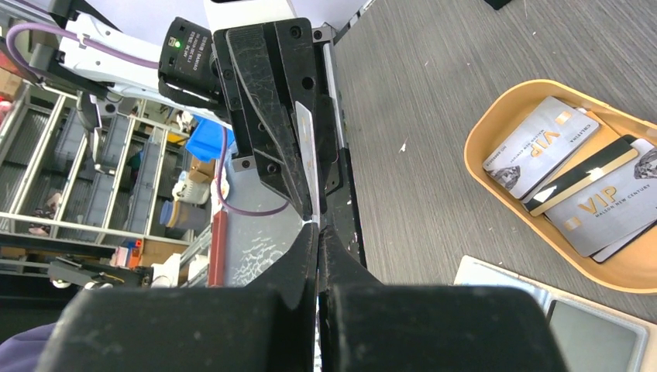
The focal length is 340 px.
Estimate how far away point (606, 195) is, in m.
0.26
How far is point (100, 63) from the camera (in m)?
0.36
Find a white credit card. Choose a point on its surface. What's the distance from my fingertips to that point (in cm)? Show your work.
Where the fingertips would meet: pixel (317, 231), depth ≈ 14.9 cm
White credit card: pixel (557, 128), depth ≈ 28.8 cm
Forward = object depth - fingertip depth = 28.8 - 14.9 = 13.9 cm
Right of the fingertips ≈ 20.5 cm
Down from the fingertips ≈ -7.2 cm
Straight-line distance = √(forward² + right² + down²) = √(13.9² + 20.5² + (-7.2)²) = 25.8 cm
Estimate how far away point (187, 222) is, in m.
3.62
